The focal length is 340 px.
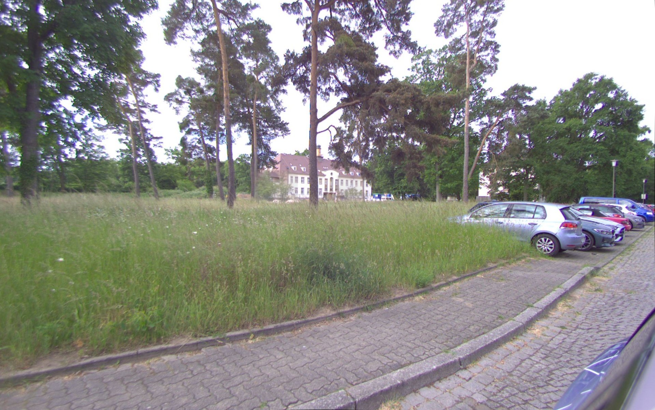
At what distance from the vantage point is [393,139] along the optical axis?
1587cm

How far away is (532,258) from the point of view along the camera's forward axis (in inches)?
319

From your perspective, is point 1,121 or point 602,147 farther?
point 602,147

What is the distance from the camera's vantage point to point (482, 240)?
7.97 meters

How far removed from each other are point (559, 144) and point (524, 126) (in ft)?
49.8

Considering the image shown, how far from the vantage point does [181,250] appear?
4.12 meters

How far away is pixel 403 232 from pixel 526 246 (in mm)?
3959

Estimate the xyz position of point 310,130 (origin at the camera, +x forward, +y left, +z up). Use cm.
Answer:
(1644, 63, 328)

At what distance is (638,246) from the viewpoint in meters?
12.2

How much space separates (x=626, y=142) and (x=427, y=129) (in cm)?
8067

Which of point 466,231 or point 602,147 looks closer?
point 466,231

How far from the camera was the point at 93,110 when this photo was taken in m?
14.6

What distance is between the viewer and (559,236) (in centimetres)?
923

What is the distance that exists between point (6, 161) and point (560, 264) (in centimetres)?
2032

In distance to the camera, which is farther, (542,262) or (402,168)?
(402,168)

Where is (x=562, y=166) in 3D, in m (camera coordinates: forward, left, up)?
(61.12, -43.22, 6.04)

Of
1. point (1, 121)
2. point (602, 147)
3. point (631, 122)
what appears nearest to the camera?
point (1, 121)

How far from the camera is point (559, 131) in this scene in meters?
73.5

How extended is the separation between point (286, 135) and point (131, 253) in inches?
1989

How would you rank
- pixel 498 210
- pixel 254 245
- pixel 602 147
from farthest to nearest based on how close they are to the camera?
pixel 602 147
pixel 498 210
pixel 254 245

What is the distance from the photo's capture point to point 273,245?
15.3 feet

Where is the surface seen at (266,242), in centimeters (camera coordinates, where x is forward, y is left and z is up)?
(465, 77, -54)

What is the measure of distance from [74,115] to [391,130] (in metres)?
15.4
